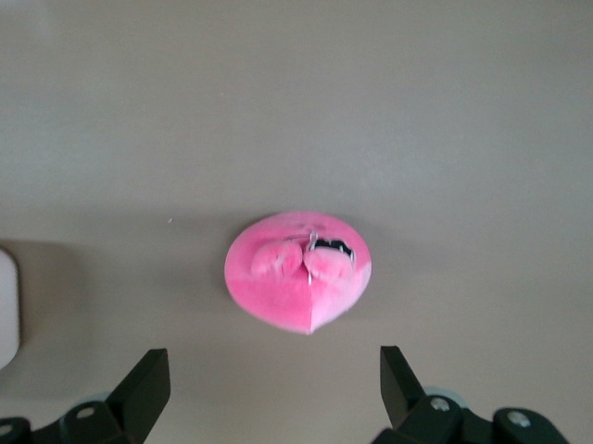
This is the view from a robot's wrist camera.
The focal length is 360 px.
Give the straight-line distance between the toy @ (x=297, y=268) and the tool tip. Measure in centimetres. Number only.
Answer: 22.5
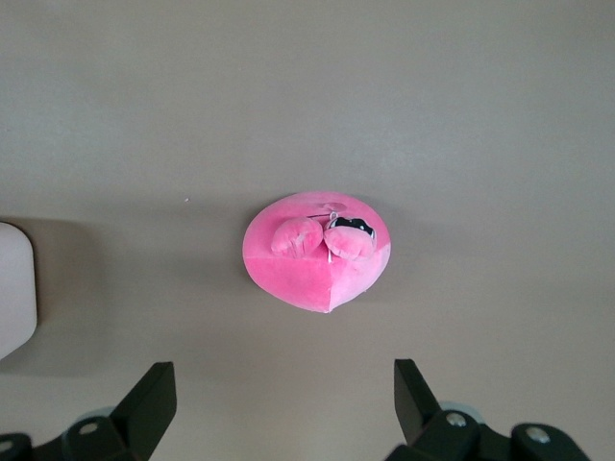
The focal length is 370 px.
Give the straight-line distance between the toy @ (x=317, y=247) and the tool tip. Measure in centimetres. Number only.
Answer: 24.0
